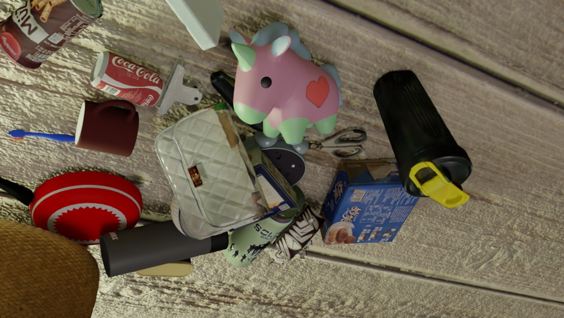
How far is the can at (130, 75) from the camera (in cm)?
74.0
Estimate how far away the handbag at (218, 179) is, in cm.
81.8
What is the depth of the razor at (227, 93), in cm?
80.3
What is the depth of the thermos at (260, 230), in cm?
105.9
